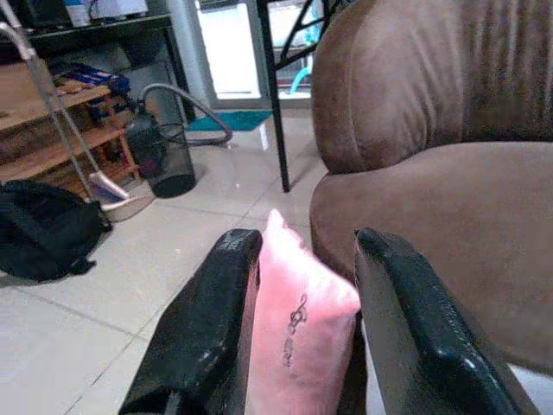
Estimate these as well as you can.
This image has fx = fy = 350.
Find the real distance, not the image one, between the spot at <26, 58> and the spot at <403, 264>. Answer: around 131.5 cm
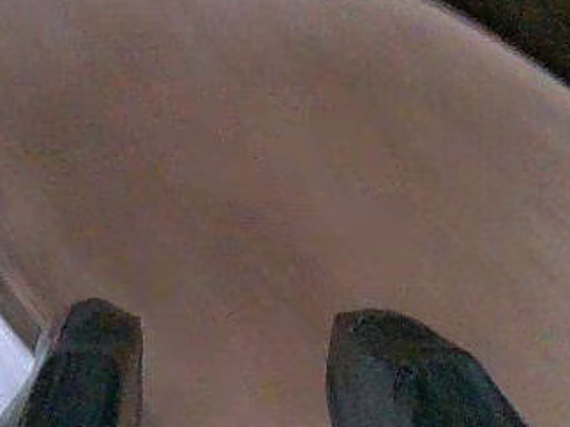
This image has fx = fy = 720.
Find the real distance, not the image one, between the spot at <493, 149> and the spot at <212, 203>. Answer: around 21.8 cm
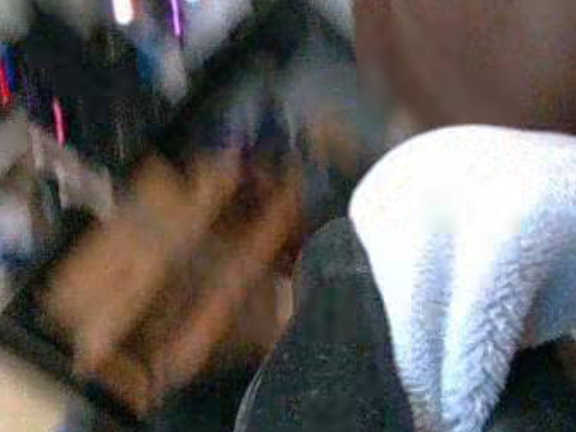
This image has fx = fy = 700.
Find the real distance, not the image one, between the spot at <398, 203> and the spot at <511, 187>. Answer: around 1.3 cm
